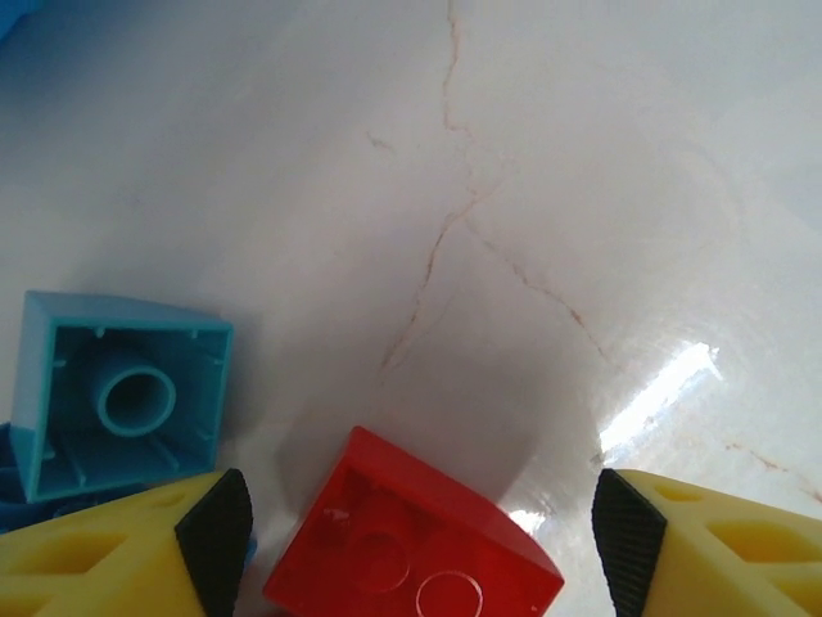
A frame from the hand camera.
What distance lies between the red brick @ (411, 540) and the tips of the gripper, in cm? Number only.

0.8

